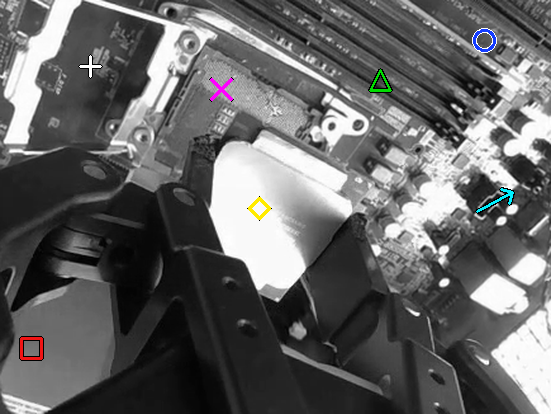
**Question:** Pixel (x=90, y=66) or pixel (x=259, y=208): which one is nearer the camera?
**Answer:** pixel (x=259, y=208)

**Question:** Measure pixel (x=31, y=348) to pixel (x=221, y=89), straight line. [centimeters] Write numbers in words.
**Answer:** thirteen centimetres

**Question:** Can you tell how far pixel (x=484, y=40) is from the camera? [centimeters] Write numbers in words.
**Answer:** twenty-two centimetres

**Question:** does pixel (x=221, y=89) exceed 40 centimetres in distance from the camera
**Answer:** no

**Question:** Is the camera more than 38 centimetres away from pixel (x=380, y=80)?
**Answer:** no

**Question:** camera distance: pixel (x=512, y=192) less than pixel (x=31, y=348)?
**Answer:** no

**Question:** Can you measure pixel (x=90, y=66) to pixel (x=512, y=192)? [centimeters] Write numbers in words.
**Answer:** twenty centimetres

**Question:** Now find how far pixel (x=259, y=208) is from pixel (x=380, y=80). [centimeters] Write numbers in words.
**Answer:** ten centimetres

